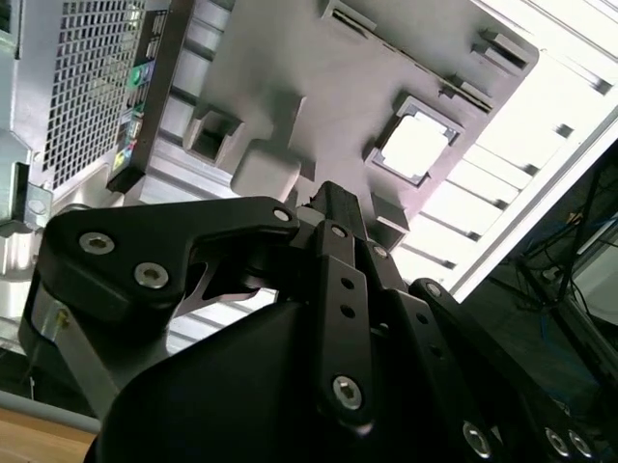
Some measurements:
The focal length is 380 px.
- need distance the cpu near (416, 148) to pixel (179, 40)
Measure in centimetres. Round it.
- It's about 20 centimeters.
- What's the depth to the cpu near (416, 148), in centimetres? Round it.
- Maybe 31 centimeters.
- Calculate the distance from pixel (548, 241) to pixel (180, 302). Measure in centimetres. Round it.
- Close to 145 centimeters.
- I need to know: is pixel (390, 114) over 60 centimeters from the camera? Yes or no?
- no
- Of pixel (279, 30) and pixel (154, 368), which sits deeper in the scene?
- That would be pixel (279, 30).
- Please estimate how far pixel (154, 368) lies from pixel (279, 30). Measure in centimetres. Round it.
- Around 28 centimeters, point to point.
